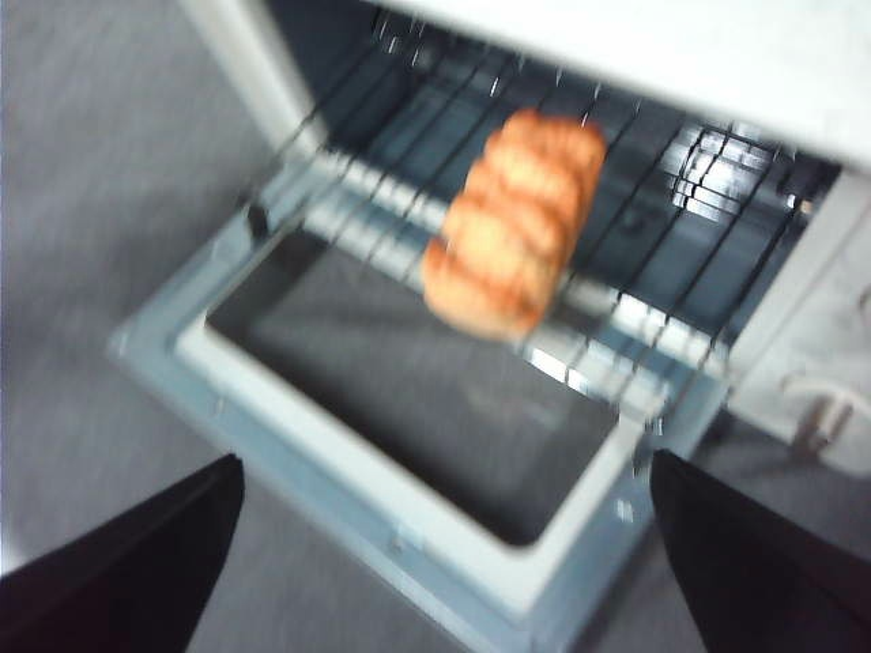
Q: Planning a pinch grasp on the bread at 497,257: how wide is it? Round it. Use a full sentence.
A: In reality, the bread at 497,257 is 6 centimetres wide.
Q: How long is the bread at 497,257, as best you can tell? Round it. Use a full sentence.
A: The longest side of the bread at 497,257 is approximately 10 centimetres.
